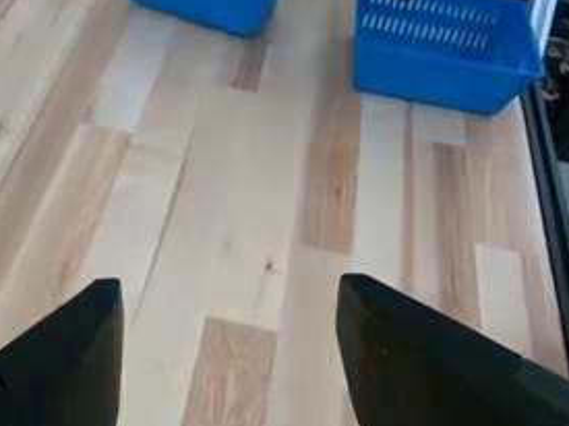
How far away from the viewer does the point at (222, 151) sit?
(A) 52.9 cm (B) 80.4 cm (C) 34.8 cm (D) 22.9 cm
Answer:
(A)
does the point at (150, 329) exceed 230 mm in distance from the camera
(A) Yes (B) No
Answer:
(A)
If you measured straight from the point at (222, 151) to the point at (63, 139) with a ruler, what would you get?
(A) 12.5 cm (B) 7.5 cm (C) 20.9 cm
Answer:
(A)
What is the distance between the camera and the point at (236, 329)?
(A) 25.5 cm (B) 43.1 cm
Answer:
(B)
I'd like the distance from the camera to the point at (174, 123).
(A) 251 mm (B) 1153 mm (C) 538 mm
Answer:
(C)
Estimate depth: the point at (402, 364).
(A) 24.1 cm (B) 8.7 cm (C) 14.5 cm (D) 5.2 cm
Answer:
(B)
